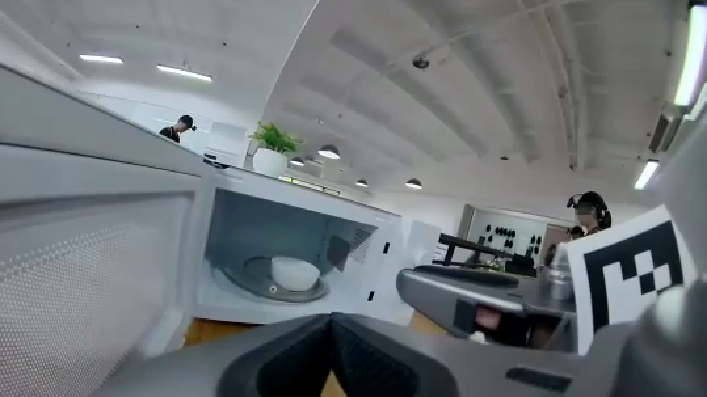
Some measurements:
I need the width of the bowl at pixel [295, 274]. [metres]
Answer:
0.059 m.
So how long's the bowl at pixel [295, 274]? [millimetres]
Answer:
94 mm.
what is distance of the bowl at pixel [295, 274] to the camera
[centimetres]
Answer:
35.6 cm.
